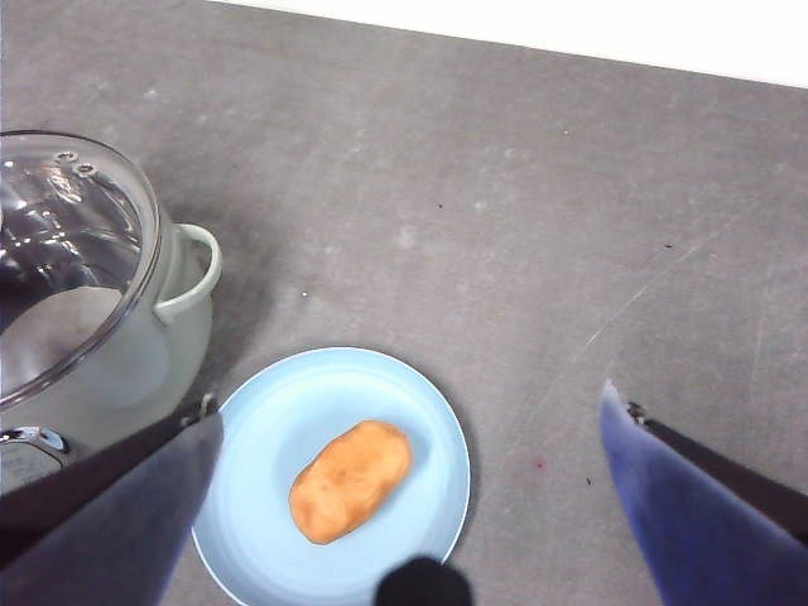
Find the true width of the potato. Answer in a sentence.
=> Width-wise, the potato comes in at 0.054 metres.
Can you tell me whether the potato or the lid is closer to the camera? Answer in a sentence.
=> Depth-wise, of the potato and the lid, the nearer is the potato.
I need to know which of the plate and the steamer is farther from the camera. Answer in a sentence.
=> From the camera's viewpoint, the farther of the plate and the steamer is the plate.
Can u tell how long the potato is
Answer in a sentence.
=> The physical length of the potato comes to roughly 0.093 metres.
